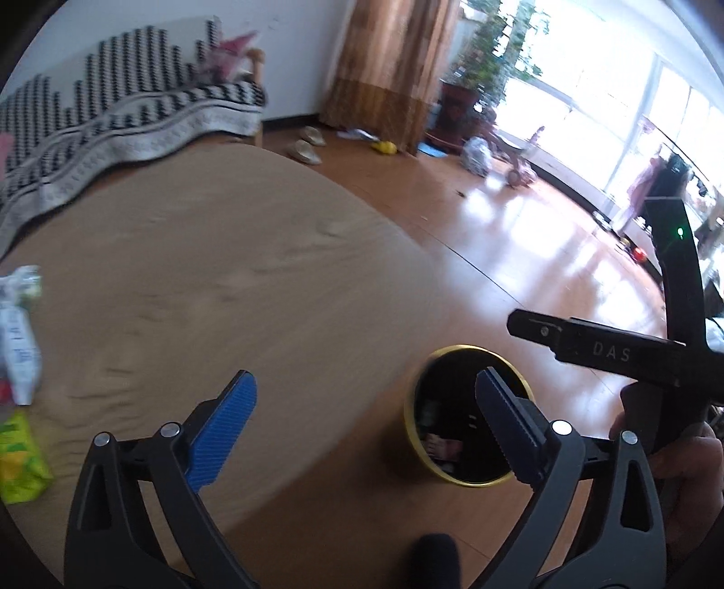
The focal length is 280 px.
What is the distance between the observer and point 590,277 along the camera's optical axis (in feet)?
4.132

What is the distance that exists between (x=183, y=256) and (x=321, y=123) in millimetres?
2171

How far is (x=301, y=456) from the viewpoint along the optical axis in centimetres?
14.7

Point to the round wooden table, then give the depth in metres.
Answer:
[204, 272], 0.227 metres

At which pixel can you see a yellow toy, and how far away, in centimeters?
[385, 147], 165.1 centimeters

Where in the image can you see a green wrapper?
(18, 458)

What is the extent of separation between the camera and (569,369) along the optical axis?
0.785 metres

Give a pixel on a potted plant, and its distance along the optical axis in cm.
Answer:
[457,109], 178.9 cm

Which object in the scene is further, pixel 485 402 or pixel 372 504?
pixel 372 504

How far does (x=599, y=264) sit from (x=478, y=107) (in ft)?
5.182

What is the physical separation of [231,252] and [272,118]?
195.1 cm

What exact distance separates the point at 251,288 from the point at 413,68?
185.7 centimetres

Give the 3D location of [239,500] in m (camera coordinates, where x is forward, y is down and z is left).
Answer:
(0.119, 0.122, 0.073)

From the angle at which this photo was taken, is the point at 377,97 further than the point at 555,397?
Yes

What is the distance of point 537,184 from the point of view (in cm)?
218.3

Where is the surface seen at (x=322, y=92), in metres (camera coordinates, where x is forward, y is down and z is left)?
(1.748, -1.574, 0.315)

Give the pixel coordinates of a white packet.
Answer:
(18, 345)

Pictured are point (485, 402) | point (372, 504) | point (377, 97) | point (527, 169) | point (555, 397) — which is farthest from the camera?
point (527, 169)

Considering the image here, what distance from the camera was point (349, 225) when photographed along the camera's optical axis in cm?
30.8

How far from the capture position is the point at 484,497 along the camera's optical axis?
1.593 feet

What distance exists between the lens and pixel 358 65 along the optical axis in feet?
4.955

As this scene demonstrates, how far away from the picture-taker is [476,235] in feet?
3.978
